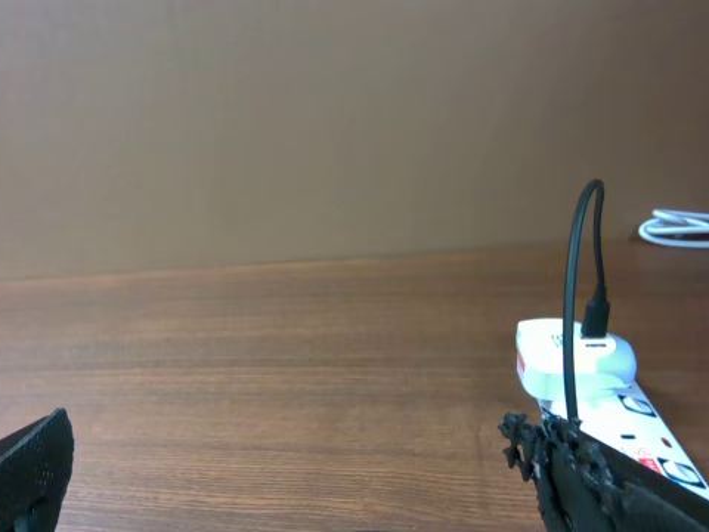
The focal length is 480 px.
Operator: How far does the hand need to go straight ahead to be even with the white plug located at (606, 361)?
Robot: Roughly 0.186 metres
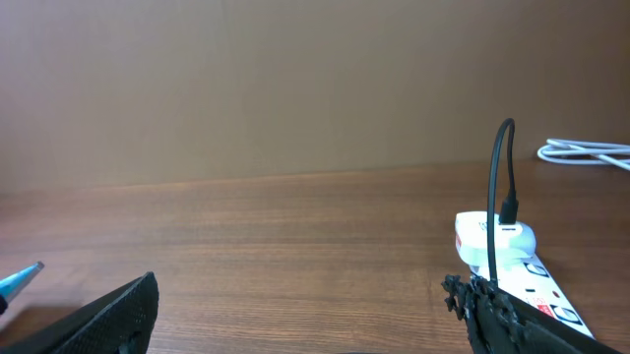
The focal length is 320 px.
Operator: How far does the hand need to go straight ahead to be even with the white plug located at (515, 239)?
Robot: Roughly 0.185 metres
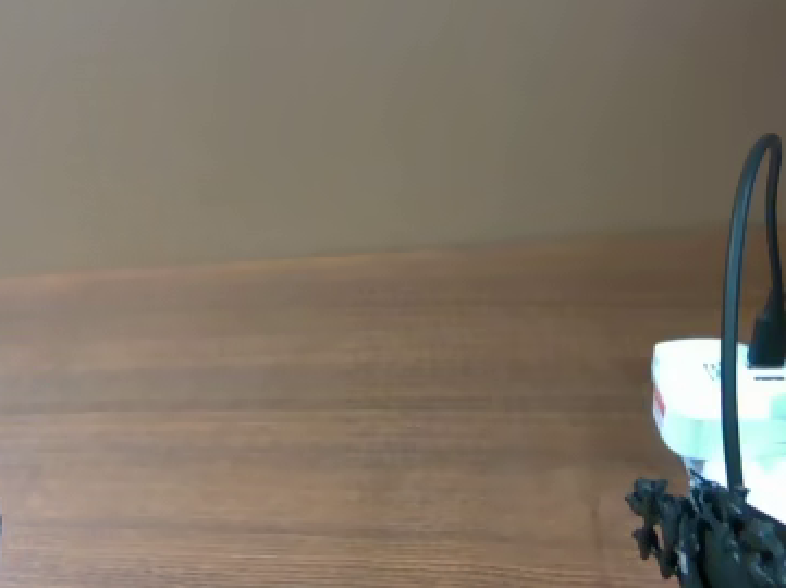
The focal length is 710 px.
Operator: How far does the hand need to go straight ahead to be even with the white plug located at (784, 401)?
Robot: Roughly 0.186 metres
